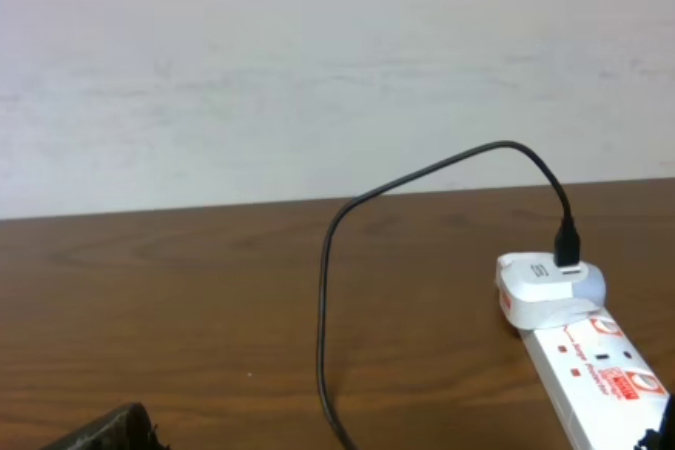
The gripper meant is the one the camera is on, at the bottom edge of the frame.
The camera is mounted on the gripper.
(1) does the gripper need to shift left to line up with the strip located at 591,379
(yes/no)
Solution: No.
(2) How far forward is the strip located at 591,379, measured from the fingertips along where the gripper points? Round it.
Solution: 18 cm.
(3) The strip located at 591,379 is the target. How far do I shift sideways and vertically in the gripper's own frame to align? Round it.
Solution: Right by 12 cm and down by 12 cm.
